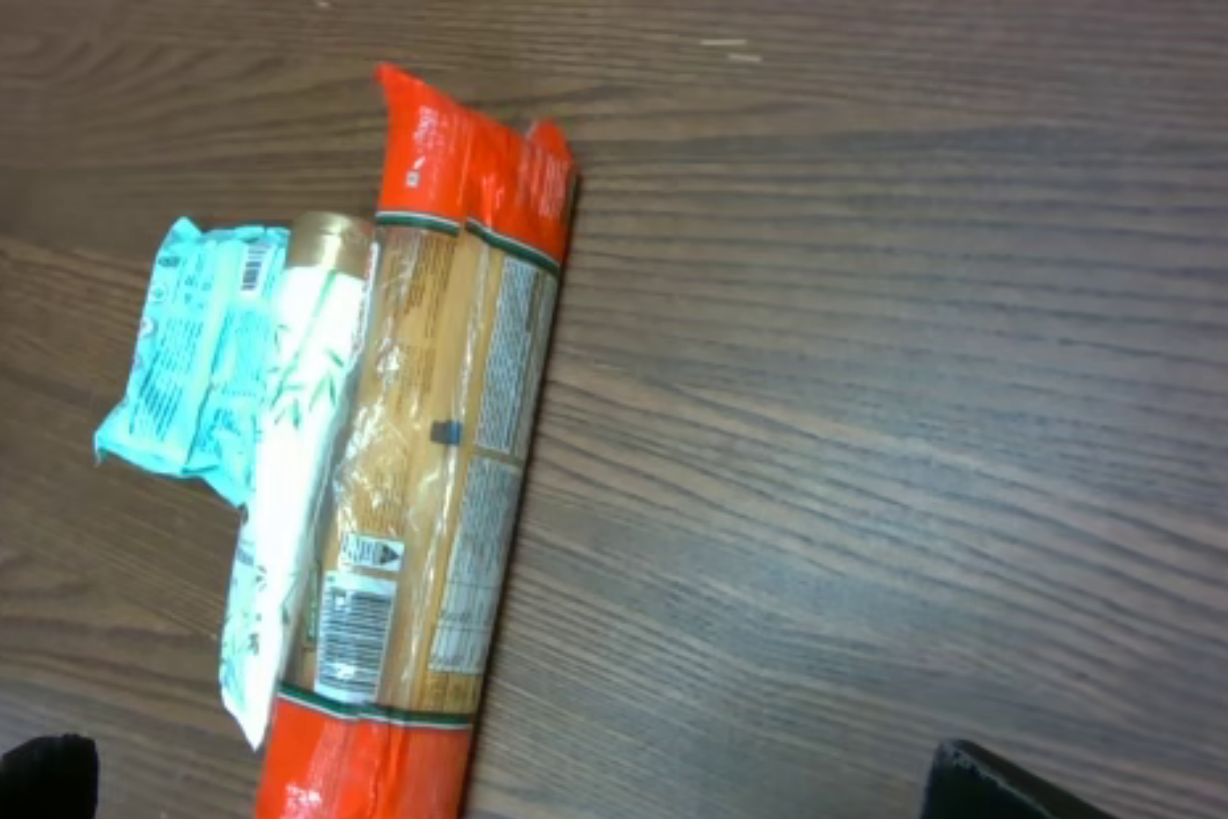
(1) Looking from the bottom of the picture upward, is the barcode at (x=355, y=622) seen earlier than the teal packet at (x=178, y=426)?
a: no
b: yes
Solution: b
(2) If the teal packet at (x=178, y=426) were shoved to the left across the picture, would it head toward the edge or the middle?
a: the middle
b: the edge
Solution: b
